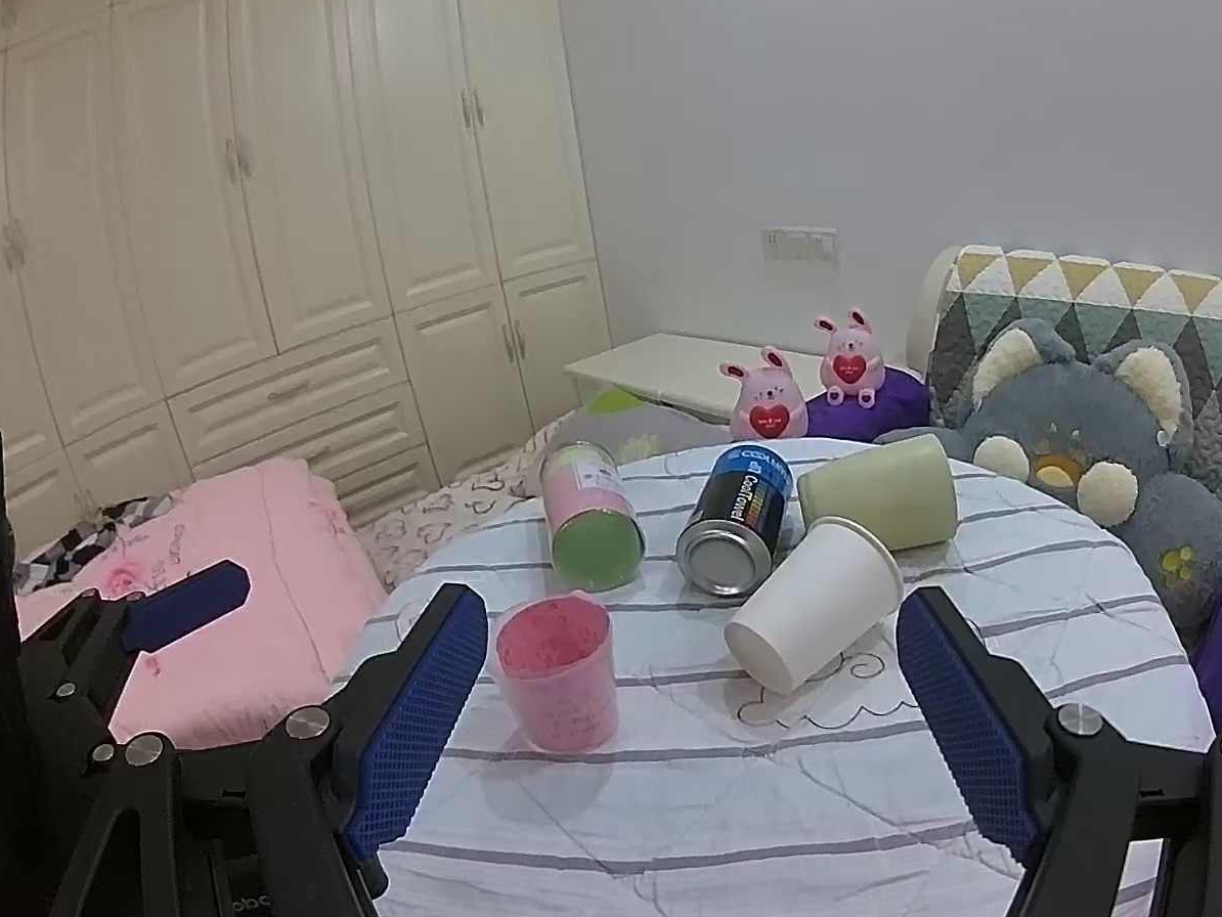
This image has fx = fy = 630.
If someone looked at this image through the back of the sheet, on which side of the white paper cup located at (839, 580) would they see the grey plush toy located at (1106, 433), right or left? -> left
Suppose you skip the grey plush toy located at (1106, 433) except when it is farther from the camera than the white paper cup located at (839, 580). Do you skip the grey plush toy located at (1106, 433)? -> no
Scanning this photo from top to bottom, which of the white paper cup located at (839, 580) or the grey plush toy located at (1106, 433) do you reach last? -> the white paper cup
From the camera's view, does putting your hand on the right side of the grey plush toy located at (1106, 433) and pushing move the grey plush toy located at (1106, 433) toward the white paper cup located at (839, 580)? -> yes
